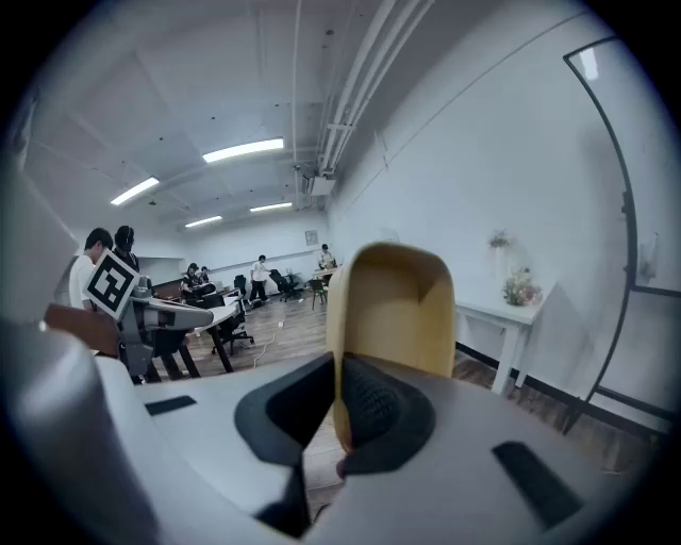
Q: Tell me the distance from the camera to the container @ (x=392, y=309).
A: 0.5 ft
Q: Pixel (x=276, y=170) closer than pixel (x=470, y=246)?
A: No
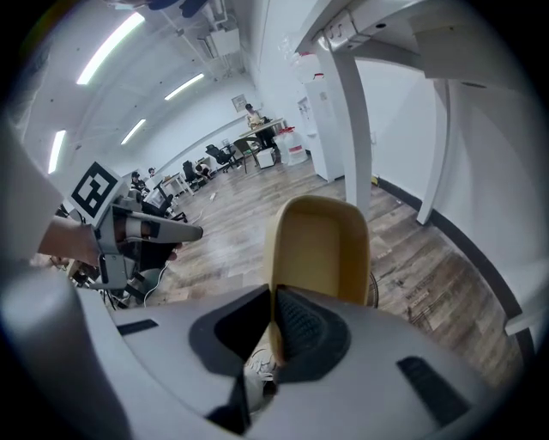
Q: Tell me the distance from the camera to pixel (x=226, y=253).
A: 3.0 ft
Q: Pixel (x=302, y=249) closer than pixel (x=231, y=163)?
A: Yes
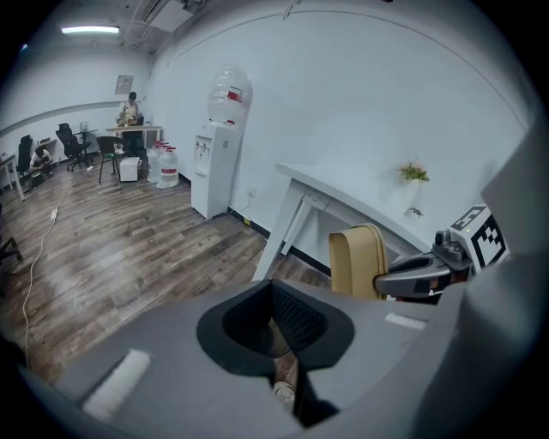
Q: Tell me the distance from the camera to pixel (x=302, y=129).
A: 2.5 ft
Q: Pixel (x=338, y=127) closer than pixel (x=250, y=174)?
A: Yes
